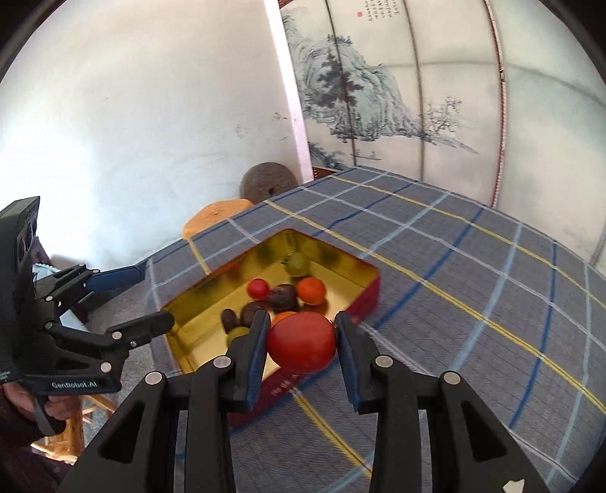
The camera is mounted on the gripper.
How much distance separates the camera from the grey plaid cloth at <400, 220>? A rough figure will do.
Around 42 centimeters.
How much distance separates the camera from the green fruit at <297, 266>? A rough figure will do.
Around 32 centimeters.
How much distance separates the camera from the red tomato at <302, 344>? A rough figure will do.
Around 10 centimeters.
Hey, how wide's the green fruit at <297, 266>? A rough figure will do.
That'd be about 4 centimeters.
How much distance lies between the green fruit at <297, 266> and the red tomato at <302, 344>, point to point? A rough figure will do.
Straight line: 23 centimeters.
